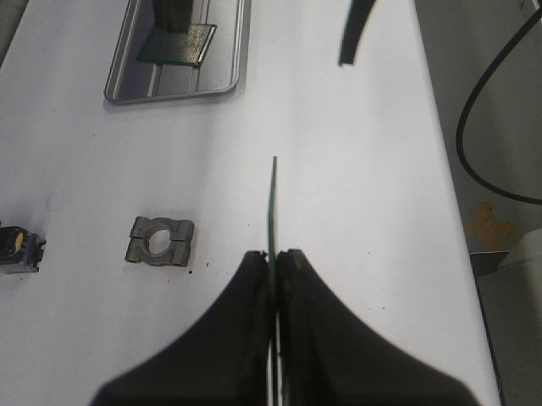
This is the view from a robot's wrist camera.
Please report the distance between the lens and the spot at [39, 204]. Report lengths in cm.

about 40.1 cm

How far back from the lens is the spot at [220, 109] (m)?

about 0.415 m

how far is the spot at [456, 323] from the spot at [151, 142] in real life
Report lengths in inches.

about 12.1 in

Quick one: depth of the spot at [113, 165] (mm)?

about 407 mm

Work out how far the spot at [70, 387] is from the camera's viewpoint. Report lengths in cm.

about 31.5 cm

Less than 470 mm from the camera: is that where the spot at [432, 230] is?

yes

